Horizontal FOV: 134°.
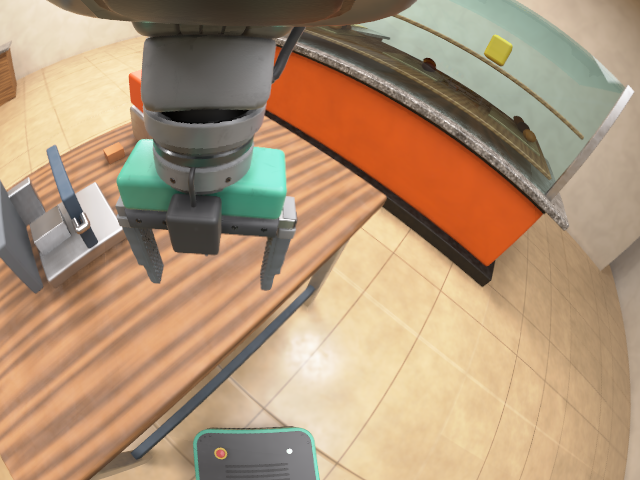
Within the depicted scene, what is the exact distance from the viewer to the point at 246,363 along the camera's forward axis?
47.94 inches

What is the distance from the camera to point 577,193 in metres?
3.10

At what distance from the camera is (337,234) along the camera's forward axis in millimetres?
727

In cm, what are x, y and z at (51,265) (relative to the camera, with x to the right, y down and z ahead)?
(-58.9, 5.6, 39.4)

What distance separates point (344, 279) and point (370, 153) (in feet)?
3.47

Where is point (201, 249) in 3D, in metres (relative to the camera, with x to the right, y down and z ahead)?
(-0.075, 0.006, 0.163)

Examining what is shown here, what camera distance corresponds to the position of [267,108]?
247.3cm

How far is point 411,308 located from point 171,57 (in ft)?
5.92

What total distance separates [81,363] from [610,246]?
20.613ft

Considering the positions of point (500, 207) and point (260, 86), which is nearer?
point (260, 86)

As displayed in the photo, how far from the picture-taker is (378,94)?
5.826 ft

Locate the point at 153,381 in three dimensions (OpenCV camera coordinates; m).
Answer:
(-0.302, 0.257, 0.388)

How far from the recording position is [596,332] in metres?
2.14

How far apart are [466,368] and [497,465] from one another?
2.500 feet

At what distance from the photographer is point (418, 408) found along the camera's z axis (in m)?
1.27

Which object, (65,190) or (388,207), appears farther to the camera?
(388,207)

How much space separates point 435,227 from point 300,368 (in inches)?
59.19

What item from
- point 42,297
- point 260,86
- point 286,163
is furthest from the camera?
point 286,163

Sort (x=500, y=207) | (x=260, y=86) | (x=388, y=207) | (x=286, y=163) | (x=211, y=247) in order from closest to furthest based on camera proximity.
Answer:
1. (x=260, y=86)
2. (x=211, y=247)
3. (x=286, y=163)
4. (x=500, y=207)
5. (x=388, y=207)

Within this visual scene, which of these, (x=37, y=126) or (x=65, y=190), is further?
(x=37, y=126)

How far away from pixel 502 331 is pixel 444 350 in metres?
0.68

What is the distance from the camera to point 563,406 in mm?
1413

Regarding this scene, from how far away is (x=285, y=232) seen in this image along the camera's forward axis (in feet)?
0.69
